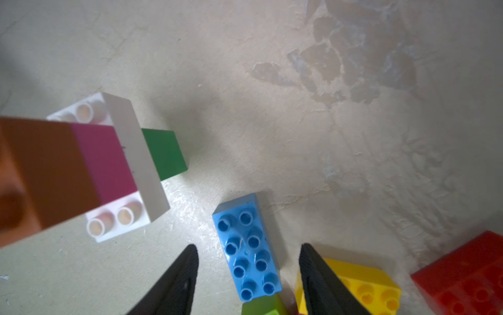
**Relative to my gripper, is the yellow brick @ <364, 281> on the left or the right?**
Right.

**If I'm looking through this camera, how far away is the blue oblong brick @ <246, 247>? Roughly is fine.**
13 centimetres.

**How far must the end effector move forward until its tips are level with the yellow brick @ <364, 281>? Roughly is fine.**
1 centimetre.

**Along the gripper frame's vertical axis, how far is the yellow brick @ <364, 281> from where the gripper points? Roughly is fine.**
4 centimetres down.

